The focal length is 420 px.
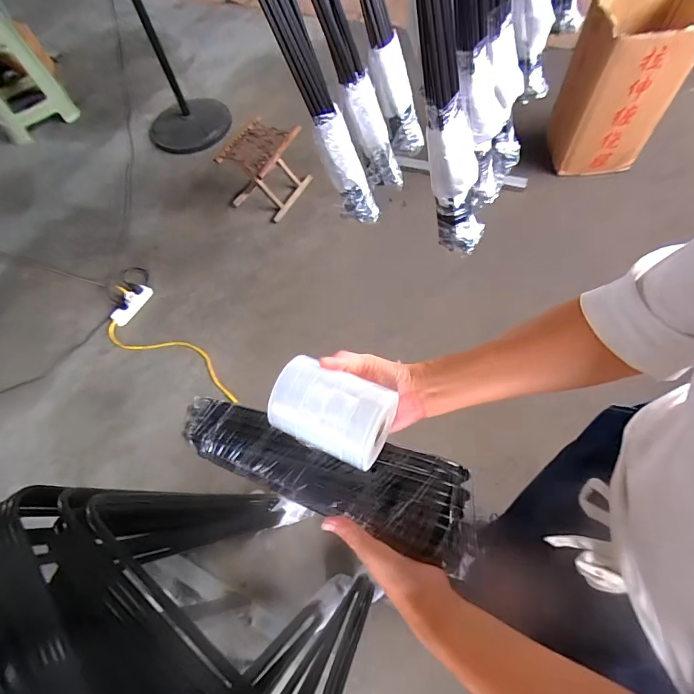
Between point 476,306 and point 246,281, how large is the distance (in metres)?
1.063

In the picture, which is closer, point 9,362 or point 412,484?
point 412,484

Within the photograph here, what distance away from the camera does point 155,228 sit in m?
1.793

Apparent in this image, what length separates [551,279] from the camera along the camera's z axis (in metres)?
1.978

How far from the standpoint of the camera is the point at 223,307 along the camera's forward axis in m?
1.563

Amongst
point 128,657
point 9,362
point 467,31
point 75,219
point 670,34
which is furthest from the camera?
point 75,219

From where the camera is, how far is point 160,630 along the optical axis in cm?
38.9

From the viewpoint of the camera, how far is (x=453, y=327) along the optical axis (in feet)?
6.386

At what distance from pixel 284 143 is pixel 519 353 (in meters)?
1.570

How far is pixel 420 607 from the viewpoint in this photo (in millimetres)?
338

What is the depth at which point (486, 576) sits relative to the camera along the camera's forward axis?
46.9 centimetres

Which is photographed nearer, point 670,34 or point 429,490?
point 429,490

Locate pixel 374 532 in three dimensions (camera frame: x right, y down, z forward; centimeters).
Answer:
(2.7, 17.8, 40.0)

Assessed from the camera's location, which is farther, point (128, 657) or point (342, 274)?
point (342, 274)

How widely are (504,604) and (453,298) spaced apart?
1.620 meters

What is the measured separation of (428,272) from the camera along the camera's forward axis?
1.937 metres

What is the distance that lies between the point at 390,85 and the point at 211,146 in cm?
132.0

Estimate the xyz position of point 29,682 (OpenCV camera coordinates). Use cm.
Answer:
(-29.9, 31.5, 39.1)

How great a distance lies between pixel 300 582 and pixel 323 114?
3.871ft

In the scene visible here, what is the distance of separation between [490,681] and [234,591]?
104.2cm

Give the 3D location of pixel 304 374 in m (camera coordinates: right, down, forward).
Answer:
(-0.040, 0.026, 0.390)

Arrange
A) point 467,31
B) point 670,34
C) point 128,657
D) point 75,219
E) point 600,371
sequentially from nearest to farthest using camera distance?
point 600,371, point 128,657, point 467,31, point 670,34, point 75,219

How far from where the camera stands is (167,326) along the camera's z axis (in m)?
1.539
